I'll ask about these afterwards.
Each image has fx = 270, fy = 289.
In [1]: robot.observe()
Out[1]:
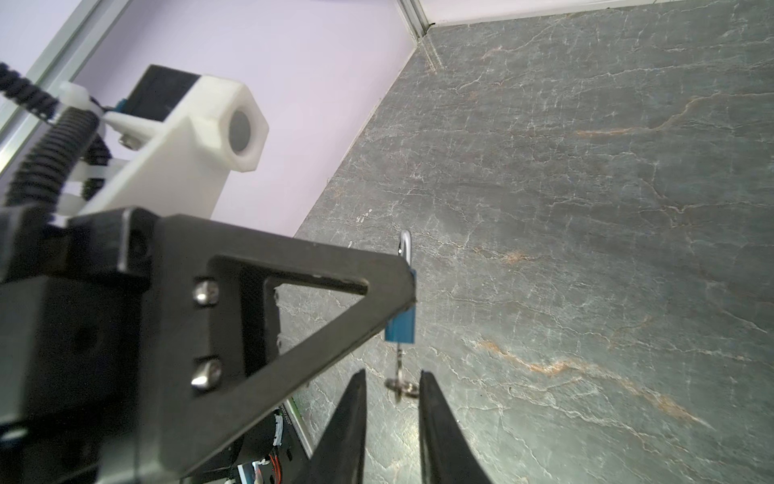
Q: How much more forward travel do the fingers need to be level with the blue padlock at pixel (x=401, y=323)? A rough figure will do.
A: 9 millimeters
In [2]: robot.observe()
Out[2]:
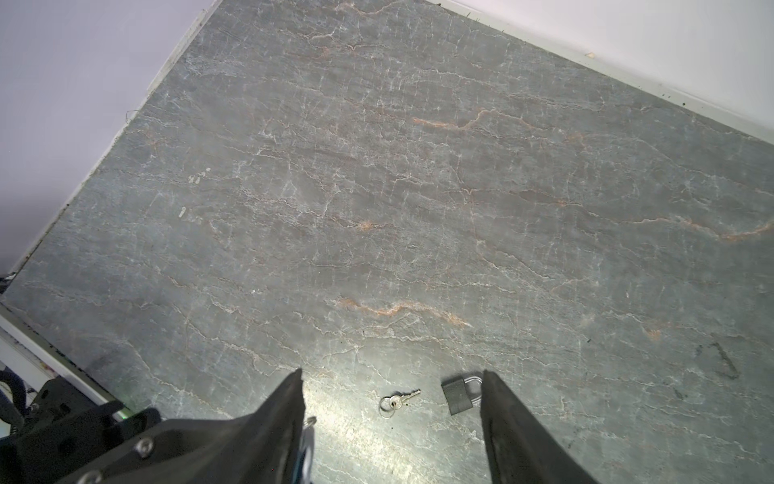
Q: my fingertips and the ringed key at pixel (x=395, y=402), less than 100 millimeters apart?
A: No
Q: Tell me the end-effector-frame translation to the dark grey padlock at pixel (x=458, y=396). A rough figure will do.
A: Right by 82 millimeters; down by 215 millimeters; forward by 141 millimeters
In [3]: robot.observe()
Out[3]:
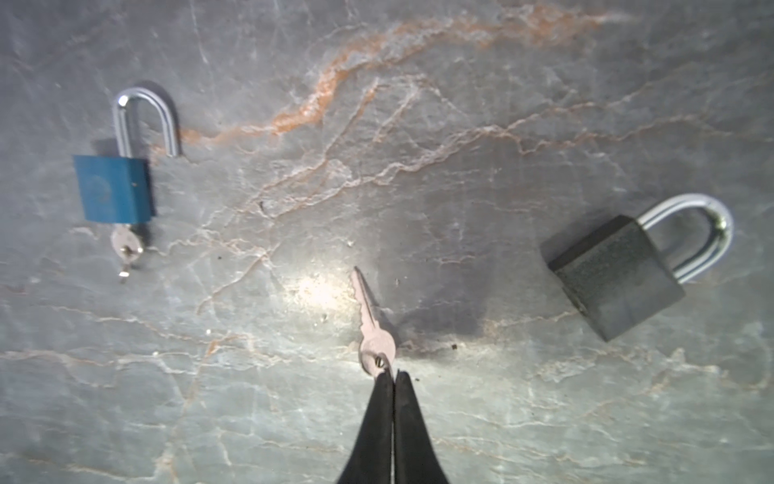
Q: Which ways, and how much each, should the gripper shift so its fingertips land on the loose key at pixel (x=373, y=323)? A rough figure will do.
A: Left by 6 millimeters; up by 4 millimeters; forward by 25 millimeters
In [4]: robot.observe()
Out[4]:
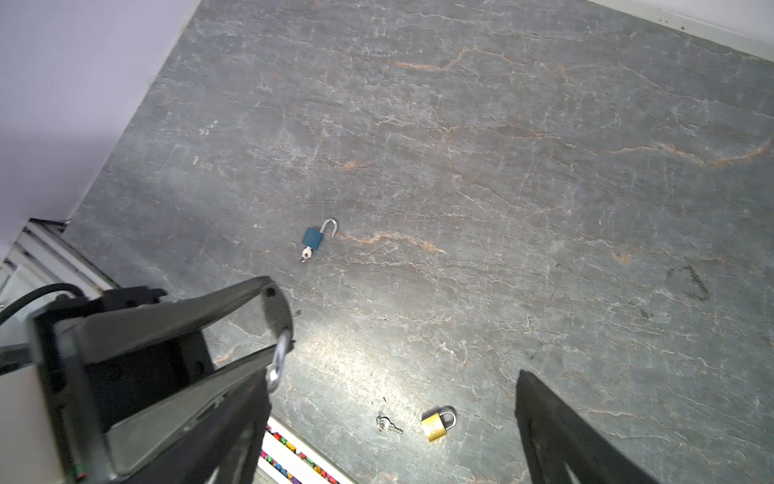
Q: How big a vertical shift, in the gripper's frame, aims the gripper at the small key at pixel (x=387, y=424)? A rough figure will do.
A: Down by 280 millimeters
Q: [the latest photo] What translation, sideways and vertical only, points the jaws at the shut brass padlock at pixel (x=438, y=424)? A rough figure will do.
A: Right by 61 millimeters; down by 262 millimeters
